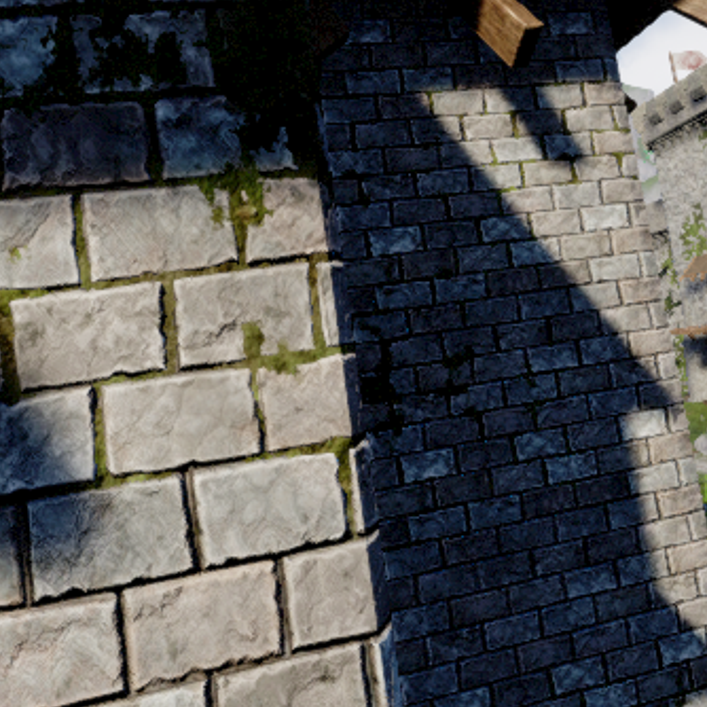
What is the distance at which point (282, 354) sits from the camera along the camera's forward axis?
1.38 meters

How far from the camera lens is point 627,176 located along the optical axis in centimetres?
477

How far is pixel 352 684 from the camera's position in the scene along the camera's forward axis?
139 cm

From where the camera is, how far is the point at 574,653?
4.68m

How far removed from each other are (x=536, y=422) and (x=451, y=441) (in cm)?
61

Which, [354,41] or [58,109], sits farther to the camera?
[354,41]

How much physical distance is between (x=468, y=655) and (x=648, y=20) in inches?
192

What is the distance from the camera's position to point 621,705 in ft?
15.5

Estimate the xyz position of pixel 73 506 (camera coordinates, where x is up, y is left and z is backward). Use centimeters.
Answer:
(-27, 51, -132)

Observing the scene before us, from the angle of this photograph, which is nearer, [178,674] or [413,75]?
[178,674]

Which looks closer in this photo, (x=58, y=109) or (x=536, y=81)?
(x=58, y=109)

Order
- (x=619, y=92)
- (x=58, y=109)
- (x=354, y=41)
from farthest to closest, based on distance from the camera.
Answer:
(x=619, y=92), (x=354, y=41), (x=58, y=109)

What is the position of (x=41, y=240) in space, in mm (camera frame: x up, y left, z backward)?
(223, 591, -1312)

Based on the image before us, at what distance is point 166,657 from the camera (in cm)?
135

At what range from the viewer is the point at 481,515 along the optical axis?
4.59 m

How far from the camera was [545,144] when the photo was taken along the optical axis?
4.68 m

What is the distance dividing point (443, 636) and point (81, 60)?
4151mm

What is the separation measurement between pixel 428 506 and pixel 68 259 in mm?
3580

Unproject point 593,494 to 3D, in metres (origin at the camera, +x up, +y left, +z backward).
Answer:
(-0.94, -1.66, -4.71)

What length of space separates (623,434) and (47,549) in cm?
422

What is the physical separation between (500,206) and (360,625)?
12.2 ft

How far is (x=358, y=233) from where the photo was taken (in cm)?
448

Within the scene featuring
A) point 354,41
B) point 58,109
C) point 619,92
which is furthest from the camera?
point 619,92
